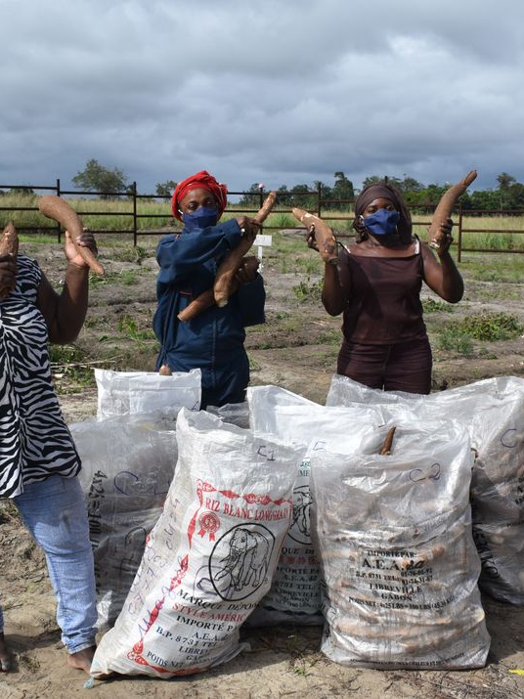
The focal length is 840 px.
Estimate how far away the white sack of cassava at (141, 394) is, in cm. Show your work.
Opposite edges: (97, 394), (201, 394)
True size ≈ 37.6 cm
Apparent size = 201 - 97 = 104 px
Distance = focal length × true size / apparent size = 840 × 37.6 / 104 = 303.7 cm
